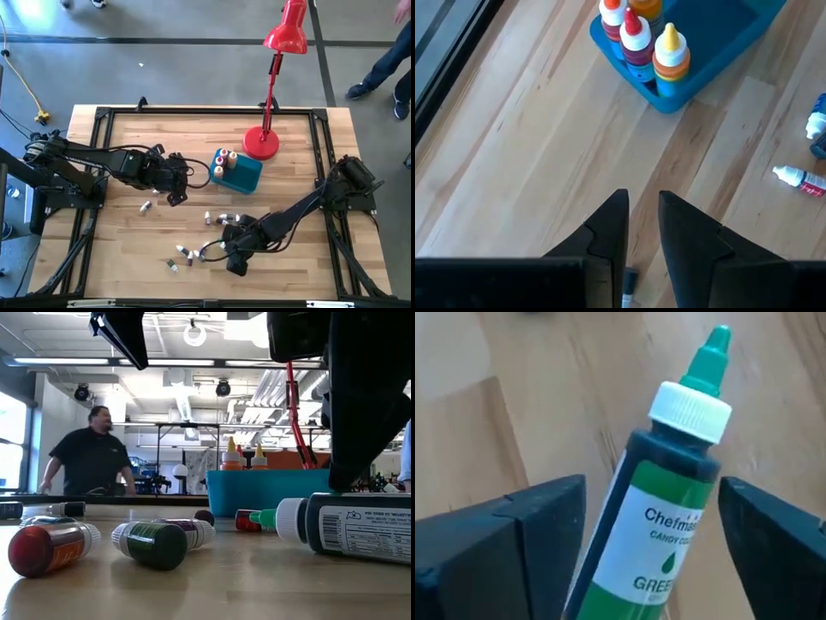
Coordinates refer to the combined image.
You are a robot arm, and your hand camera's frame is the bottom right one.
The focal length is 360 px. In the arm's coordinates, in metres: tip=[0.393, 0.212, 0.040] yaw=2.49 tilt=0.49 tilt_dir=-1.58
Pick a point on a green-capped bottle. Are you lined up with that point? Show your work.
Green-capped bottle: at (667, 504)
Spot straight below the gripper: (664, 485)
Error right in the picture ~ 0.001 m
Error up in the picture ~ -0.006 m
Picture right, in the arm's axes = (cos(yaw), sin(yaw)) = (cos(2.49), sin(2.49)) = (-0.795, 0.606)
Picture up, in the arm's axes = (-sin(yaw), cos(yaw)) = (-0.606, -0.795)
Move = error right * picture right + error up * picture up = 0.001 * (-0.795, 0.606) + (-0.006) * (-0.606, -0.795) = (0.003, 0.005) m
Target = tip + move = (0.393, 0.212) + (0.003, 0.005) = (0.396, 0.217) m
Distance to move = sqrt(0.003**2 + 0.005**2) = 0.006 m
Lined up (within 0.02 m)? 0.006 < 0.02, so yes
